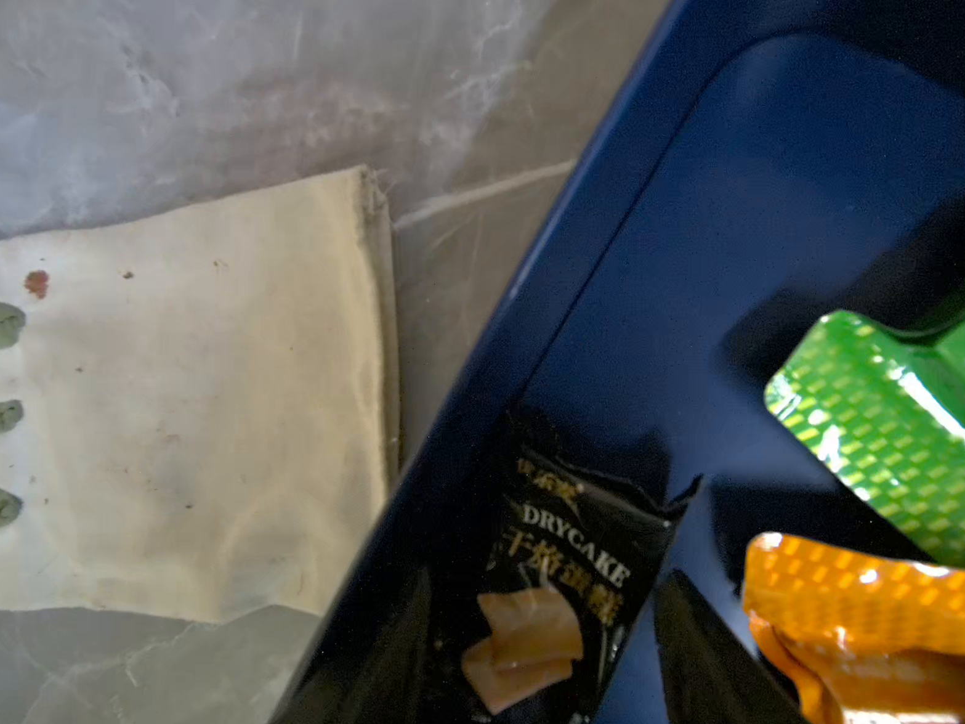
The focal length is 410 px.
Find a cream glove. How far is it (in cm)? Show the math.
Pixel: (162, 383)
Edge pixels: (169, 212), (169, 617)
Size in pixels = 617 − 212 = 405 px
True size ≈ 13.2 cm
Distance from the camera = focal length × true size / size in pixels = 410 × 13.2 / 405 = 13.4 cm
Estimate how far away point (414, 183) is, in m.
0.12
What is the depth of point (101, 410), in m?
0.15
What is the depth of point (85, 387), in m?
0.15
